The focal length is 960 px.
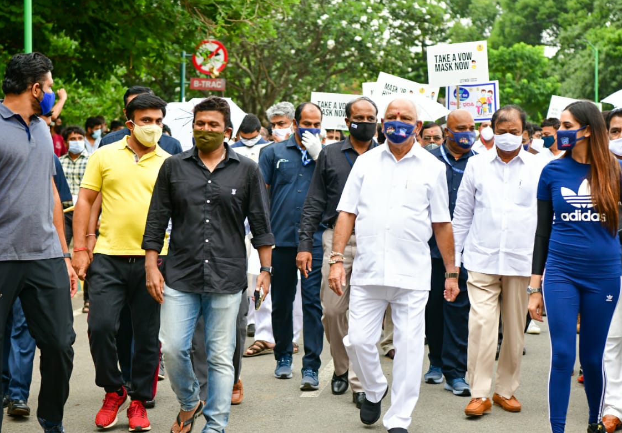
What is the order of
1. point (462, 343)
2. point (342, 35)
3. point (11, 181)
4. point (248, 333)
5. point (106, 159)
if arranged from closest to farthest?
point (11, 181) → point (106, 159) → point (462, 343) → point (248, 333) → point (342, 35)

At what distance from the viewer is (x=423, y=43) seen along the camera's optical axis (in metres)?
35.5

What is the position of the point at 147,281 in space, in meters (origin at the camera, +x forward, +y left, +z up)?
(5.83, 0.99, -0.39)

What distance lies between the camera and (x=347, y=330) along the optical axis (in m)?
7.35

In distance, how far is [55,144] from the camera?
17.5 meters

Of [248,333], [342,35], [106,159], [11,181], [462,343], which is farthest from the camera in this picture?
[342,35]

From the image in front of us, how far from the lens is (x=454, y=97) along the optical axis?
13296 mm

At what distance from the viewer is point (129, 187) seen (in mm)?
6431

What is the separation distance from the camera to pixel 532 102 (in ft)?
179

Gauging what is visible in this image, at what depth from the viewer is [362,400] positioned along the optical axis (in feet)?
22.6

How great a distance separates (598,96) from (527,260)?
45.8 metres

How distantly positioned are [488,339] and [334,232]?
4.54 ft

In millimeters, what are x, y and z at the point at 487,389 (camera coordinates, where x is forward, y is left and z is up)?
(6839, -1250, -1229)

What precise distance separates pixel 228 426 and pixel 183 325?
1.02 metres

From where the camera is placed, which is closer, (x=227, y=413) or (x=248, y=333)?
(x=227, y=413)

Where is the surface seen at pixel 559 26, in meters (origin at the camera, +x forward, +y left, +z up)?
(72.99, -18.85, 14.41)

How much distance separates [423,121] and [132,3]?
5.76 meters

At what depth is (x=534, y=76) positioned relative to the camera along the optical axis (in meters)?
54.7

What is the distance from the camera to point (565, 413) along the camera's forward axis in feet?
18.1

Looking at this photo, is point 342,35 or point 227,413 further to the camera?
point 342,35

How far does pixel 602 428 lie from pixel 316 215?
2.62 metres

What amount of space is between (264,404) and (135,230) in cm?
168
